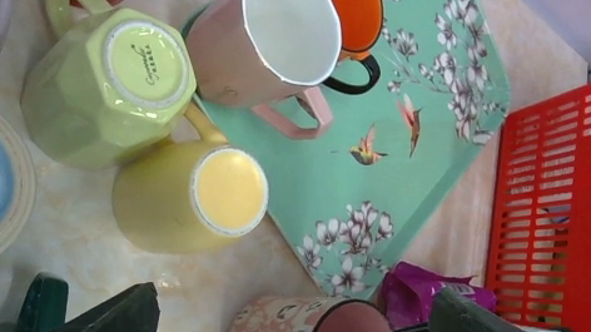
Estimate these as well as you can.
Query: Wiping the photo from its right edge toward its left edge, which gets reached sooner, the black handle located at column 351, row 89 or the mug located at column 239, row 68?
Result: the black handle
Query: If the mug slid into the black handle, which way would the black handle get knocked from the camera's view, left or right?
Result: right
